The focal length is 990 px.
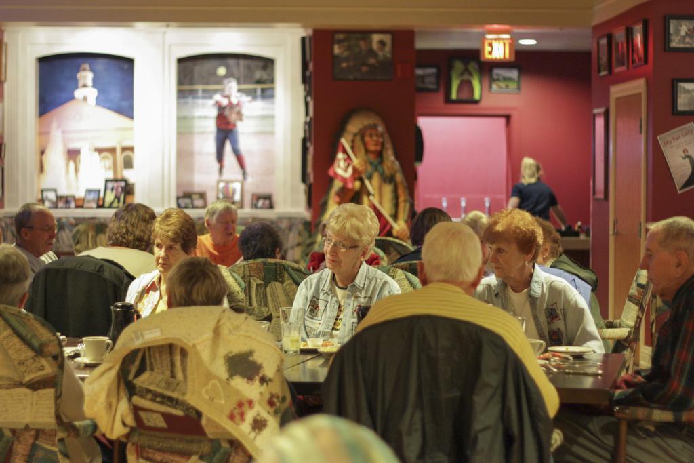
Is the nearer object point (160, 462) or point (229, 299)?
point (160, 462)

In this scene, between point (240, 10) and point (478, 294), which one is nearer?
point (478, 294)

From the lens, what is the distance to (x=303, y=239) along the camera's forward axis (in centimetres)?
1091

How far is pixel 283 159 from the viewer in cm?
1138

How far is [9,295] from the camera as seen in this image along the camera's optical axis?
3.11m

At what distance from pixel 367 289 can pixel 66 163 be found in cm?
818

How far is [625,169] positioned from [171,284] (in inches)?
260

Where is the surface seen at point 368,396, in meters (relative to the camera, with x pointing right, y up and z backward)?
(0.06, -0.44, -2.66)

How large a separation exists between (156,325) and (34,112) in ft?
30.6

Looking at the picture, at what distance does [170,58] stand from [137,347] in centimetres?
908

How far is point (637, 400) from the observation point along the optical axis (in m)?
3.35

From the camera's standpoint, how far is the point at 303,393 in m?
3.13

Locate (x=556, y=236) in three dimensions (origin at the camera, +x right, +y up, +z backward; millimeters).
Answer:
(1080, -28, -5078)

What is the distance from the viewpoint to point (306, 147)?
10.3 meters

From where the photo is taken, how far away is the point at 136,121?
11312mm

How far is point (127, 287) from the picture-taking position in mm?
4613

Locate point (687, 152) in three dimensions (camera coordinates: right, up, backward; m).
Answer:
(2.73, 0.64, -7.90)

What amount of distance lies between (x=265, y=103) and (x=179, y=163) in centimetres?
122

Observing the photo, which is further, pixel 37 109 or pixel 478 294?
pixel 37 109

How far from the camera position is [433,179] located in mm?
15031

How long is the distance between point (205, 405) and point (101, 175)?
9232 mm

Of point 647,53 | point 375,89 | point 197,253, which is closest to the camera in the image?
point 197,253

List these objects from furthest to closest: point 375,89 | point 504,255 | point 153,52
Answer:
point 153,52 → point 375,89 → point 504,255
